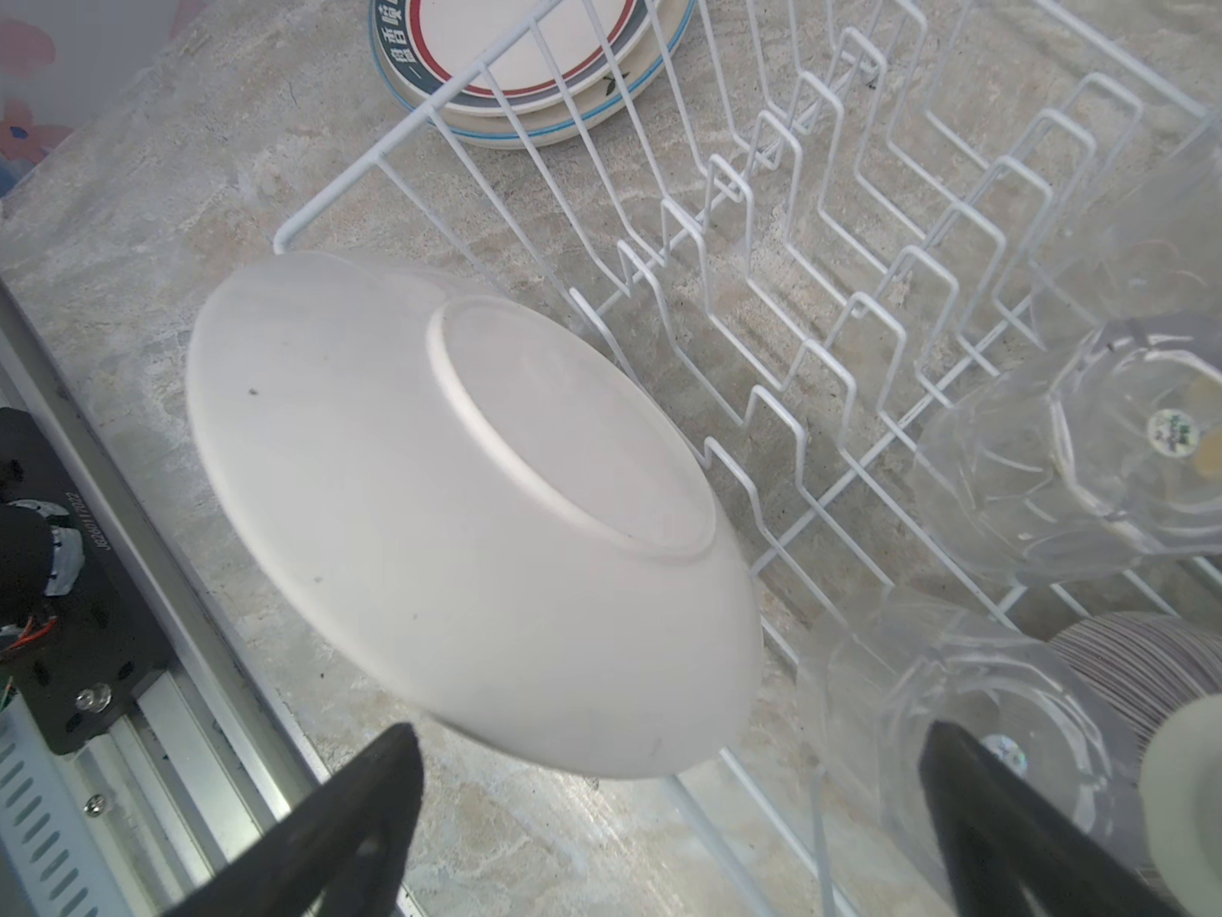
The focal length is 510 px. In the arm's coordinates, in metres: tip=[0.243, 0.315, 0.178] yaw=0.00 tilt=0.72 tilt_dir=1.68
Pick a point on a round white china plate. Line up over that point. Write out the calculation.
Round white china plate: at (454, 509)
Going straight down, the gripper lands at: (679, 715)
Gap right in the picture: about -0.046 m
Gap up in the picture: about 0.043 m
Picture right, in the arm's axes = (cos(yaw), sin(yaw)) = (cos(0.00), sin(0.00)) = (1.000, 0.000)
Picture up, in the arm's axes = (-sin(yaw), cos(yaw)) = (0.000, 1.000)
Move = gap right * picture right + gap up * picture up = -0.046 * (1.000, 0.000) + 0.043 * (0.000, 1.000) = (-0.046, 0.043) m
Goal = tip + move = (0.243, 0.315) + (-0.046, 0.043) = (0.197, 0.358) m
Length of the move = sqrt((-0.046)^2 + 0.043^2) = 0.063 m
Lined up to begin with (within 0.02 m)? 0.063 >= 0.02, so no
